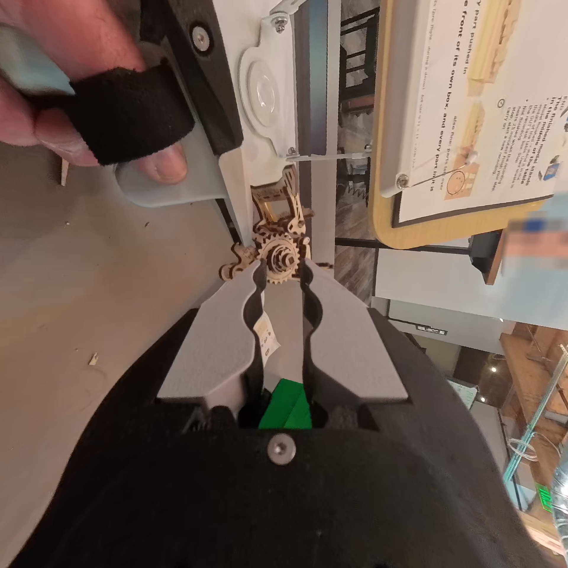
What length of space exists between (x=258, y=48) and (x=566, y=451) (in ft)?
15.395

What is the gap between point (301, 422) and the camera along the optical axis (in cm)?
37.5

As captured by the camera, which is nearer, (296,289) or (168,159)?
(168,159)

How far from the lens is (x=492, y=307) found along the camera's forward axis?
12.770ft

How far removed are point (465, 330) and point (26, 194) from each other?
6.353 meters

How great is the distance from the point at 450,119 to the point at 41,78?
280 mm

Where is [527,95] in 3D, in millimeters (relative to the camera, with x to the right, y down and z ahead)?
(226, -175, 222)

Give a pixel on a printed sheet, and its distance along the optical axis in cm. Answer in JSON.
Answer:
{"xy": [461, 107], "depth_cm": 21.2}

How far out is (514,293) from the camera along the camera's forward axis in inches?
143.22

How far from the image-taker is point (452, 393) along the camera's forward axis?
0.065m

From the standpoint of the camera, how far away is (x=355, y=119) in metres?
2.530

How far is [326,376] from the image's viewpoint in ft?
0.225

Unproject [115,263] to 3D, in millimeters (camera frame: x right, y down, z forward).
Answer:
(-131, -16, 186)

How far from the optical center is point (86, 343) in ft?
0.580

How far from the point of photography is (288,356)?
1.578 feet

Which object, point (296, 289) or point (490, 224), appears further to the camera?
point (296, 289)

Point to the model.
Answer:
(276, 212)

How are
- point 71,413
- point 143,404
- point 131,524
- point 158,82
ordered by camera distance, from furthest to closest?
point 71,413 → point 158,82 → point 143,404 → point 131,524

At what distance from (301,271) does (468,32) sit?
0.789ft
